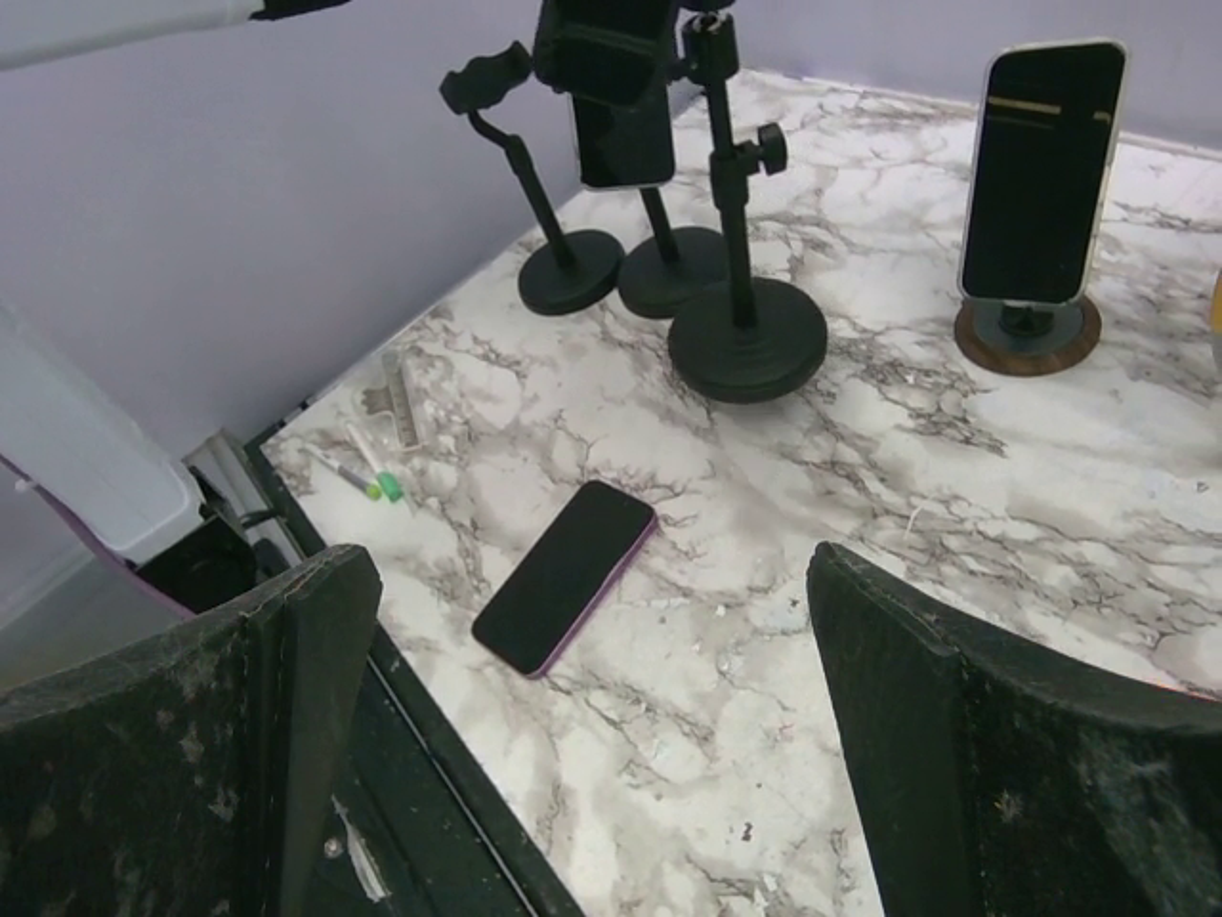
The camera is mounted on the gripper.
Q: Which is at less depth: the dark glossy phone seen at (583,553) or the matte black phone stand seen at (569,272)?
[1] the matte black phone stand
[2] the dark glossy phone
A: [2]
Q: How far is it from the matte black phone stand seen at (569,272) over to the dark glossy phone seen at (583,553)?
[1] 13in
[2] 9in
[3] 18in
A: [1]
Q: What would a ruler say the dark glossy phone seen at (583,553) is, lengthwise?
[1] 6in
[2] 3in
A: [1]
